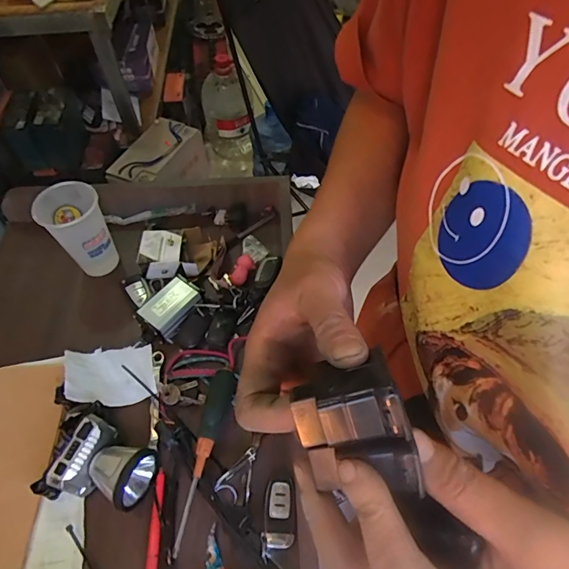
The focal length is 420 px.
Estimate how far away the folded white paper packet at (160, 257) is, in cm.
66.9
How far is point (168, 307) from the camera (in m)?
0.603
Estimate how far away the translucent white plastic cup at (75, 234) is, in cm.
63.5
